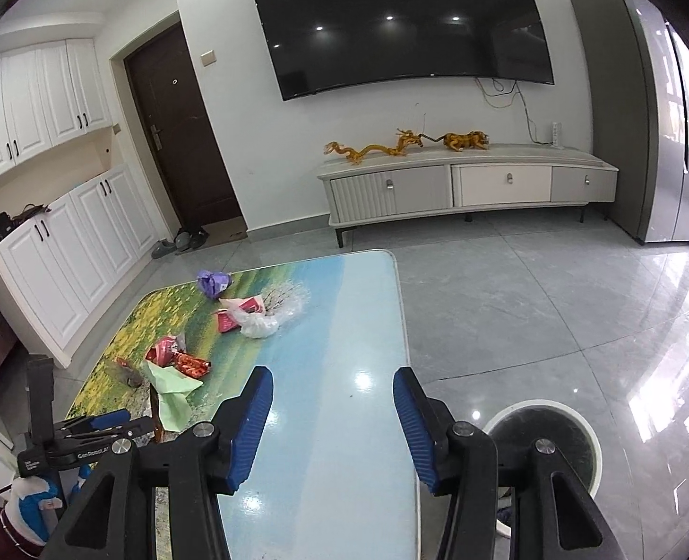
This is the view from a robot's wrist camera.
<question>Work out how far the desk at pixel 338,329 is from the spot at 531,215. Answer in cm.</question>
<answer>Roughly 165.9 cm.</answer>
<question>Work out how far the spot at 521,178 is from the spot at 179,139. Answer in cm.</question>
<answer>Roughly 255.5 cm.</answer>
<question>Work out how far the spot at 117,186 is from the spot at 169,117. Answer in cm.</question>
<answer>Roughly 74.0 cm.</answer>
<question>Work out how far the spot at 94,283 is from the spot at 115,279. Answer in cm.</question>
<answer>Roughly 22.9 cm.</answer>
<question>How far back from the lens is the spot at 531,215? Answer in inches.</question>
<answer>It's 58.0 in away.</answer>
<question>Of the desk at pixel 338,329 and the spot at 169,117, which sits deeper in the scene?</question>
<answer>The spot at 169,117, it's more distant.</answer>
